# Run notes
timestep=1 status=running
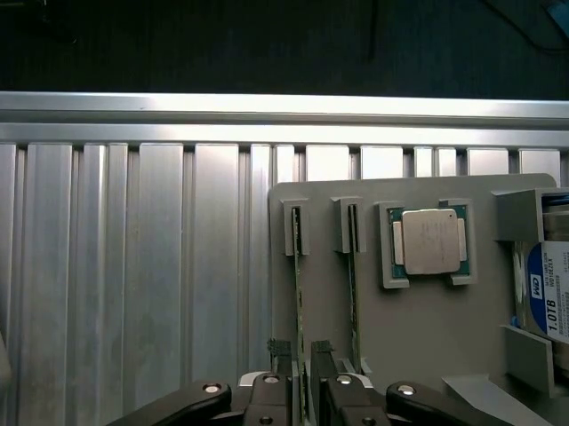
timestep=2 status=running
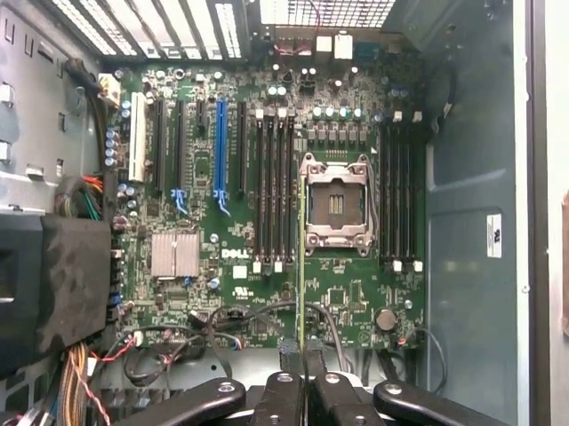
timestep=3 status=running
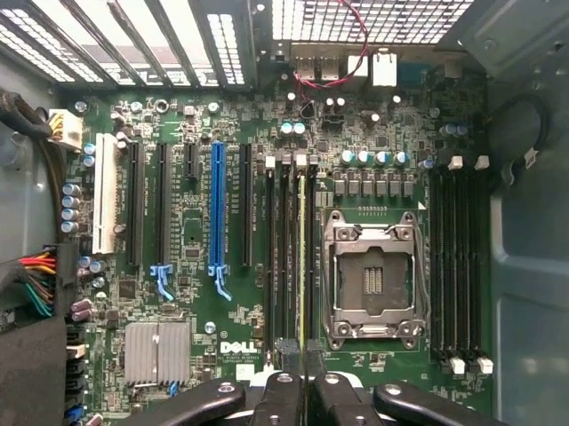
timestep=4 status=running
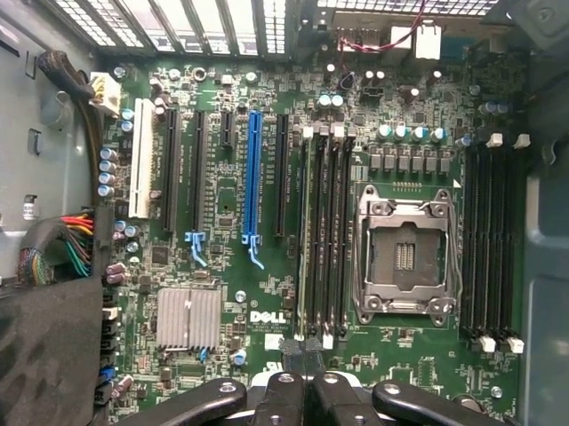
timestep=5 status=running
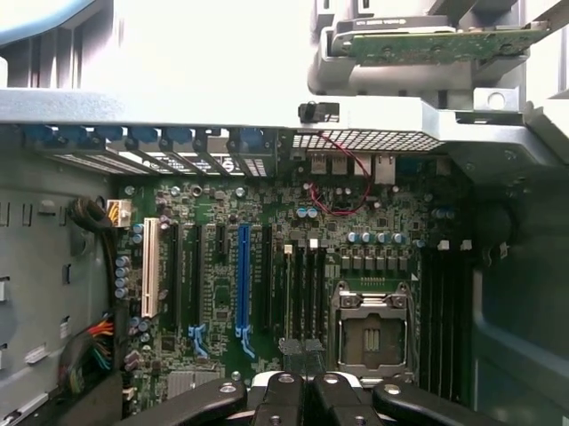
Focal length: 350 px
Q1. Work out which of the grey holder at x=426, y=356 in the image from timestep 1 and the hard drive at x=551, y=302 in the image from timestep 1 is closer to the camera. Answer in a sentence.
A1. Of the grey holder at x=426, y=356 in the image from timestep 1 and the hard drive at x=551, y=302 in the image from timestep 1, the one in front from the camera's view is the hard drive.

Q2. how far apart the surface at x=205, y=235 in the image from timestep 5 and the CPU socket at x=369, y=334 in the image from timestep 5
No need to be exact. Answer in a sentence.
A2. A straight line from the surface at x=205, y=235 in the image from timestep 5 to the CPU socket at x=369, y=334 in the image from timestep 5 would be 174 millimetres long.

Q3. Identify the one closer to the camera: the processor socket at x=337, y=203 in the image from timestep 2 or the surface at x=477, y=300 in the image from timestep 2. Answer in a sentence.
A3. Comparing the processor socket at x=337, y=203 in the image from timestep 2 and the surface at x=477, y=300 in the image from timestep 2, the smaller distance from the camera belongs to the surface at x=477, y=300 in the image from timestep 2.

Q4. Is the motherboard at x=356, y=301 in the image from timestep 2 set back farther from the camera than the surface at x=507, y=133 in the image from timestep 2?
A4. Yes.

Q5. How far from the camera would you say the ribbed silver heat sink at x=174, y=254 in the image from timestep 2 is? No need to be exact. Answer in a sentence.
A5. The ribbed silver heat sink at x=174, y=254 in the image from timestep 2 lies at roughly 343 millimetres from the camera.

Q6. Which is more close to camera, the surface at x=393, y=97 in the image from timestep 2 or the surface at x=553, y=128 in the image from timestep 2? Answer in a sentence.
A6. Comparing the surface at x=393, y=97 in the image from timestep 2 and the surface at x=553, y=128 in the image from timestep 2, the smaller distance from the camera belongs to the surface at x=553, y=128 in the image from timestep 2.

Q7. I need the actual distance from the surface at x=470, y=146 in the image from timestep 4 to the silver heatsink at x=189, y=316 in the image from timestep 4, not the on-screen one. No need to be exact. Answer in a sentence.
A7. In the real scene, the surface at x=470, y=146 in the image from timestep 4 and the silver heatsink at x=189, y=316 in the image from timestep 4 are separated by 246 millimetres, point to point.

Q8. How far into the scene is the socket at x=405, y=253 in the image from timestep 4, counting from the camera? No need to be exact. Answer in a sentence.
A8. In camera coordinates, the socket at x=405, y=253 in the image from timestep 4 has a depth of 263 millimetres.

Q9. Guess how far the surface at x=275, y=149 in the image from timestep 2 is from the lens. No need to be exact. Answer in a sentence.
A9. The distance from the camera to the surface at x=275, y=149 in the image from timestep 2 is 353 millimetres.

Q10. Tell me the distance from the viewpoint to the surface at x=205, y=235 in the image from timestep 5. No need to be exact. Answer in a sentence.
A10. The image puts the surface at x=205, y=235 in the image from timestep 5 at a depth of 318 millimetres.

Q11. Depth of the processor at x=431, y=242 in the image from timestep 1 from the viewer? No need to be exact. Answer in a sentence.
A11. Relative to the camera, the processor at x=431, y=242 in the image from timestep 1 sits at a depth of 230 millimetres.

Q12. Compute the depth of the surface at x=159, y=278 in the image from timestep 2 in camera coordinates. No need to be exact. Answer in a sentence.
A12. The distance between the camera and the surface at x=159, y=278 in the image from timestep 2 comes out to 339 millimetres.

